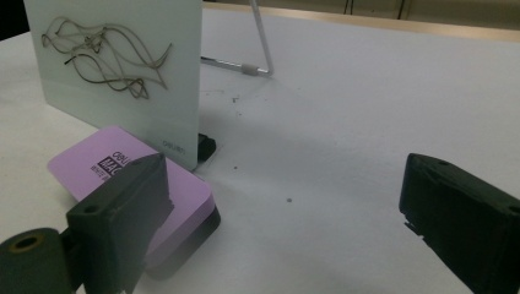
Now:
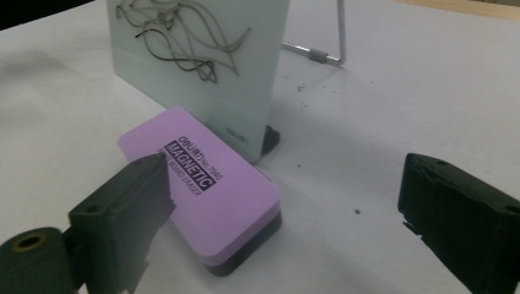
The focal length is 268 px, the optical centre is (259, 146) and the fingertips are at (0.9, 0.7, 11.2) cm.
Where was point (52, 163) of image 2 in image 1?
out of view
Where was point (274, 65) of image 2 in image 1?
[197, 75]
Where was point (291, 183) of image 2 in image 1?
[228, 184]
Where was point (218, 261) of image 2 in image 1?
[153, 262]
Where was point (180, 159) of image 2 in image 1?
[114, 173]
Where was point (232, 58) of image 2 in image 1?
[159, 73]
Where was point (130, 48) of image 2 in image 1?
[60, 75]
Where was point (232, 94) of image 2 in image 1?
[164, 108]
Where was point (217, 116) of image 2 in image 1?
[152, 131]
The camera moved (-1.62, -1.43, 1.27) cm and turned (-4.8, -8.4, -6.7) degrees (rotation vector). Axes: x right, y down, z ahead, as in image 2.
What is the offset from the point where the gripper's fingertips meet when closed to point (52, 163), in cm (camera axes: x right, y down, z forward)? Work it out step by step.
Match in image 1: out of view, so can't triangulate
Depth ~ 20.5 cm
Right of the camera ~ -16.1 cm
Down from the camera ~ 1.3 cm
From the fingertips = (right, down, depth) - fingertips = (-16.1, 1.3, 20.5) - (0.9, 0.7, 11.2) = (-17.0, 0.6, 9.3) cm
Between the fingers? no
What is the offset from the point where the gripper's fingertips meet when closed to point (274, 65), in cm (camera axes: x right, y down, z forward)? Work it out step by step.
Match in image 1: (197, 75)
Lens distortion: small
With the camera's turn undone = (197, 75) rotated by (4.8, 8.4, 6.7) degrees = (246, 48)
Shift in x = 246 - 274 = -28 px
Pixels from centre = 246 - 259 = -13 px
Depth = (focal length * move right - pixels from centre * move ahead) / shift = (268 * (-1.62) - (-13) * 1.27) / (-28) = (-434.16 - (-16.51)) / (-28) = -417.65 / (-28) = 14.9 cm
Right of the camera = (x - centre x) * depth / focal length = (274 - 259) * 14.9 / 268 = 0.8 cm
Down from the camera = (y - centre y) * depth / focal length = (65 - 146) * 14.9 / 268 = -4.5 cm
From the fingertips = (right, down, depth) - fingertips = (0.8, -4.5, 14.9) - (0.9, 0.7, 11.2) = (-0.1, -5.2, 3.7) cm
Between the fingers? no
